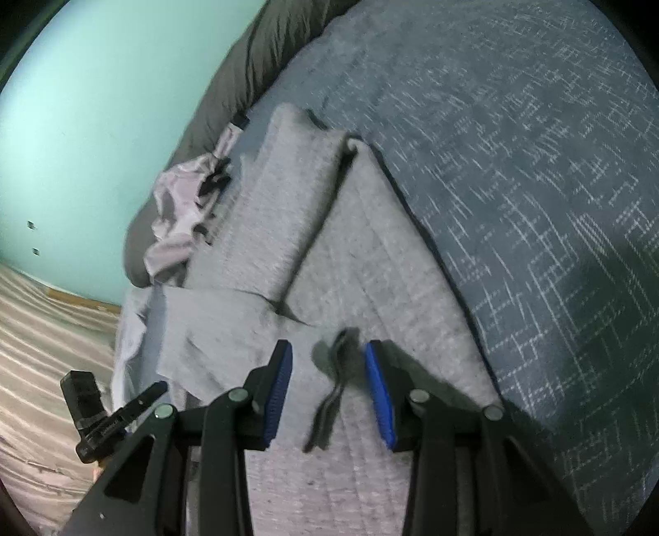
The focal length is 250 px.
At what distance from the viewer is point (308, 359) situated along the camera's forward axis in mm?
141

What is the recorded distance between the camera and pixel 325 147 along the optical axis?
17.5 centimetres

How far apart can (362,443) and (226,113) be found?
86.6cm

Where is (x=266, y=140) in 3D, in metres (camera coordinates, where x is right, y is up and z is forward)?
(-0.083, 0.185, 0.288)

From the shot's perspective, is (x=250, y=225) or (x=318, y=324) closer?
(x=318, y=324)

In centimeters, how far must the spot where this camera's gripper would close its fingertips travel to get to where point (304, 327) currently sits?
3.4

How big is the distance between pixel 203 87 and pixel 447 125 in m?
1.032

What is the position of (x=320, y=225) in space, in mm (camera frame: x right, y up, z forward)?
(-7, 41, 179)

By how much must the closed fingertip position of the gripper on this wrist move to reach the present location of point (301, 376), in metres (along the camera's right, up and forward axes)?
(-0.018, -0.018, 0.012)

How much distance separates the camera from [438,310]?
0.098 meters

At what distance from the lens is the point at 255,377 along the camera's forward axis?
9.3 centimetres

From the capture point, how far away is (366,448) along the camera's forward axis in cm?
10.1

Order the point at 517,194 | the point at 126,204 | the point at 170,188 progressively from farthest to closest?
the point at 126,204, the point at 170,188, the point at 517,194

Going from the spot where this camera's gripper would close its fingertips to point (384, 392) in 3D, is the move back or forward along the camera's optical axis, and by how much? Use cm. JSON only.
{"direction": "back", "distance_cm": 4.7}

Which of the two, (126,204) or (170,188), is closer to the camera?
(170,188)

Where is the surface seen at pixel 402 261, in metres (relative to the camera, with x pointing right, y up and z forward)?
(0.034, 0.010, 0.117)

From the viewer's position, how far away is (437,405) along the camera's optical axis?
7.1cm

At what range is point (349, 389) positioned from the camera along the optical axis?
12.1 centimetres

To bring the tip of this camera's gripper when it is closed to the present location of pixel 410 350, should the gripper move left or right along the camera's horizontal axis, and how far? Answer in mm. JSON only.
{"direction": "right", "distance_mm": 34}

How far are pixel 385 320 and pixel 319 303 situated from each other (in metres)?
0.051

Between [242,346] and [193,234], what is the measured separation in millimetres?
341

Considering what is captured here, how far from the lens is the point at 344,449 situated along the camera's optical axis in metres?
0.109

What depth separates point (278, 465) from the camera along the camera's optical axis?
0.138 meters

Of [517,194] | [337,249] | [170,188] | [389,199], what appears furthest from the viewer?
[170,188]

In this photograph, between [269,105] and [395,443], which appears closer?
[395,443]

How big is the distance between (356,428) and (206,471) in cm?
8.2

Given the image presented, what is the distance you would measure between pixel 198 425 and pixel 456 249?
126mm
